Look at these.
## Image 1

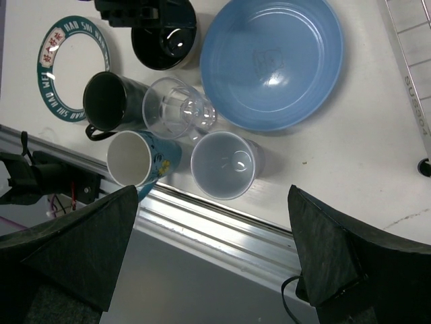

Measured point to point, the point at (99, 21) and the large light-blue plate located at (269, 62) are 13.7 in apart.
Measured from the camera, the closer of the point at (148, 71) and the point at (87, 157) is the point at (148, 71).
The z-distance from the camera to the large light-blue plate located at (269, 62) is 15.1 in.
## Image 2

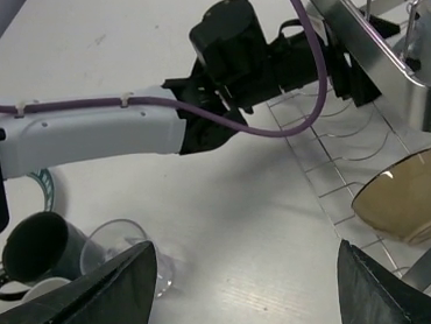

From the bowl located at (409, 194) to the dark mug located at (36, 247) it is 18.2 in.
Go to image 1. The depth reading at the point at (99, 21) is 19.8 in.
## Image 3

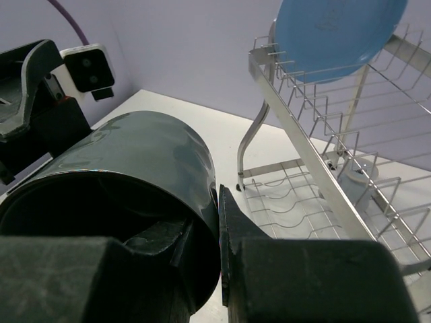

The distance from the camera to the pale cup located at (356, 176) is 20.6 in.
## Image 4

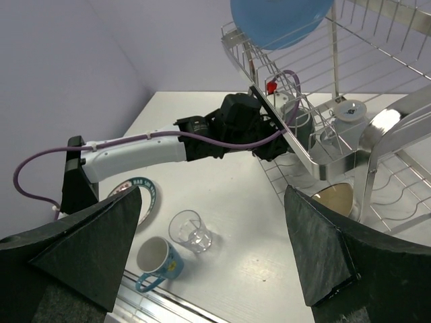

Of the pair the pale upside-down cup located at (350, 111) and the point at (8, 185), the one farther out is the point at (8, 185).
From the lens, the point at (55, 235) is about 3.1 in away.
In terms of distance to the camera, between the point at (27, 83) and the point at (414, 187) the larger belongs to the point at (27, 83).
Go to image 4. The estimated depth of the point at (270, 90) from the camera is 21.7 in.
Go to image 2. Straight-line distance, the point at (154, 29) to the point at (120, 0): 5.2 in.
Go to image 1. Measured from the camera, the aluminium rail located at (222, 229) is 17.2 in away.
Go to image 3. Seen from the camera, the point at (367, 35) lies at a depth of 16.1 in.
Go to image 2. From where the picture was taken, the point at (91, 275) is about 4.5 in away.
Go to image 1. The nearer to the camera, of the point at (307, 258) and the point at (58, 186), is the point at (307, 258).
